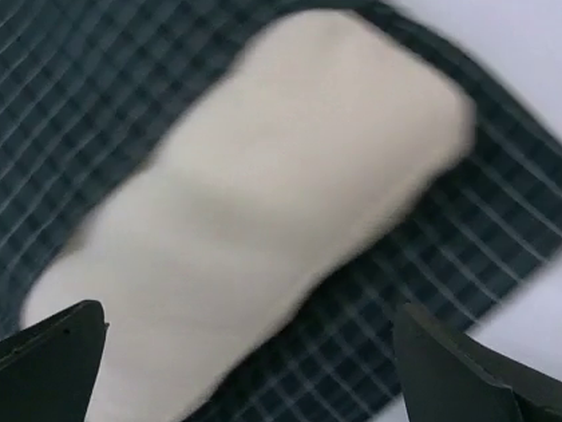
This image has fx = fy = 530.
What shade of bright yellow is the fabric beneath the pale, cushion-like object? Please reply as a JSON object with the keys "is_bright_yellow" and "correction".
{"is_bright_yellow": false, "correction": "The fabric is not bright yellow; it is dark with a lighter grid pattern."}
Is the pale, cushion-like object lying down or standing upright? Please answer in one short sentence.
The pale, cushion-like object is lying down.
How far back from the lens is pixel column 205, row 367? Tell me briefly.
Its depth is about 11.6 inches.
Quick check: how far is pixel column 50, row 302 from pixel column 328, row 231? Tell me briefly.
approx 6.7 inches
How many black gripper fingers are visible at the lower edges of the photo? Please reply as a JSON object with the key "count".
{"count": 2}
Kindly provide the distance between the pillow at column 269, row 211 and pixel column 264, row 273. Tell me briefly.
1.4 inches or so.
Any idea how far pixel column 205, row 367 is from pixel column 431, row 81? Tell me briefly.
It's about 7.7 inches.
